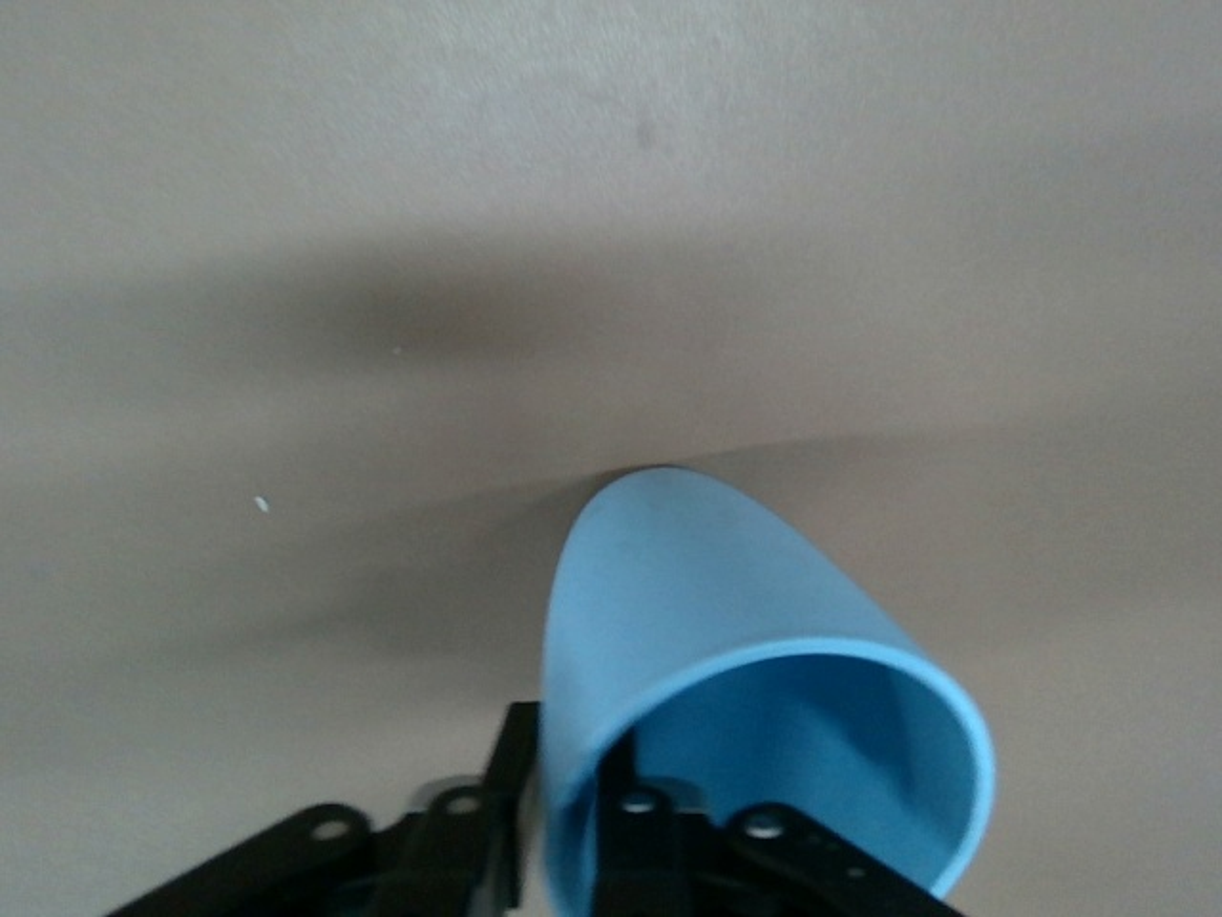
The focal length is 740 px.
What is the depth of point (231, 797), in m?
0.241
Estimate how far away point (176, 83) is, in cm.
16.2
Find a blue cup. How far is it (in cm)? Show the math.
Location: (707, 635)
Endpoints: (542, 696), (946, 673)
Size in the image = √((946 - 542)² + (696 - 673)²) = 405 px
Actual size ≈ 7.6 cm
Depth = focal length × actual size / size in the image = 740 × 7.6 / 405 = 13.9 cm
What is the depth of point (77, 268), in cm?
17.4
